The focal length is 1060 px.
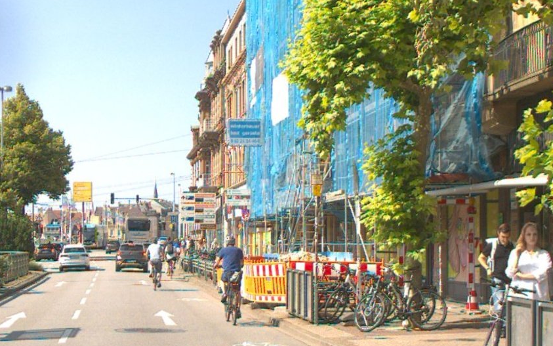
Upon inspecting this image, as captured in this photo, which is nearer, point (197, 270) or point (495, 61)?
point (495, 61)

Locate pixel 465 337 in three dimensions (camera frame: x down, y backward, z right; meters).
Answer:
(2.43, -16.71, 2.91)

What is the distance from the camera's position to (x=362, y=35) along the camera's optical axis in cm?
1805

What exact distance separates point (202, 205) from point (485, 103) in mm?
41194

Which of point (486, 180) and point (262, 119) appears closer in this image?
point (486, 180)

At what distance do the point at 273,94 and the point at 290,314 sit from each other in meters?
20.3

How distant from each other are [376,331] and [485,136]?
642 centimetres

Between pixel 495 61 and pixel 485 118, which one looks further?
pixel 485 118

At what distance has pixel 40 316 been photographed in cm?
2382

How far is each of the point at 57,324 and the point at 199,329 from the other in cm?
312

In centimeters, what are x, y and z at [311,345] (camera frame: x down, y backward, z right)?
(264, -1705, 57)

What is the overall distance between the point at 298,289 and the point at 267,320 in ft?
3.02

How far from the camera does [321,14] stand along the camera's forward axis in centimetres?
1843

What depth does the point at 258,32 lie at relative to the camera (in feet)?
156

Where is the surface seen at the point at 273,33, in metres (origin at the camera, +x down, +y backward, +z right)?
(-5.16, -42.06, -0.13)

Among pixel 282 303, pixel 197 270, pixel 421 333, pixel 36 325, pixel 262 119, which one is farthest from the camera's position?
pixel 197 270

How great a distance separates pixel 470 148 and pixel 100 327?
8.53 m

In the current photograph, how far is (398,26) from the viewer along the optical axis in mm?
18234

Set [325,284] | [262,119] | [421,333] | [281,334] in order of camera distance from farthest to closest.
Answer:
[262,119] > [325,284] > [281,334] > [421,333]

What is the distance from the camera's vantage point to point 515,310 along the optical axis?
10525mm

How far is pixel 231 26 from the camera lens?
7474 cm

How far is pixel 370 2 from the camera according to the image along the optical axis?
18507mm

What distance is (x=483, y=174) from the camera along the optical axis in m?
22.8
